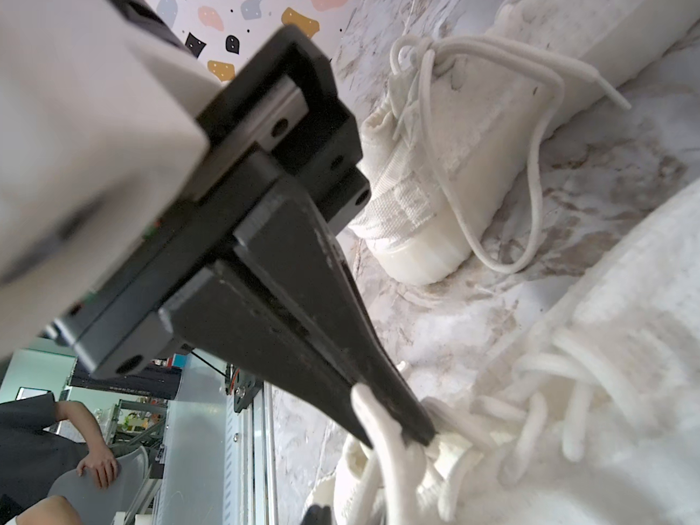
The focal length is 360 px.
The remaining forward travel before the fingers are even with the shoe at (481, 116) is 4.8 inches.
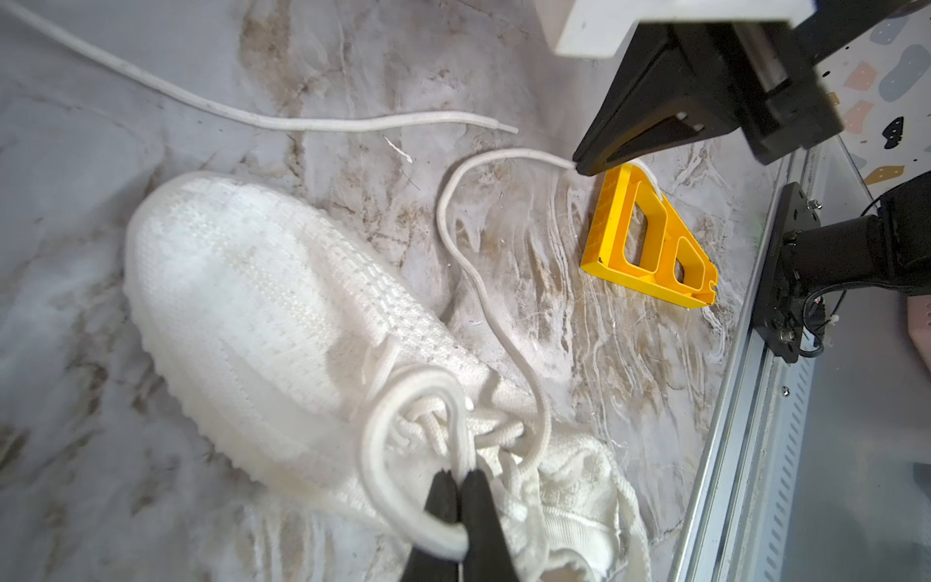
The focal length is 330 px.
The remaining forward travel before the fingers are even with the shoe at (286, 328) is 1.3 inches.
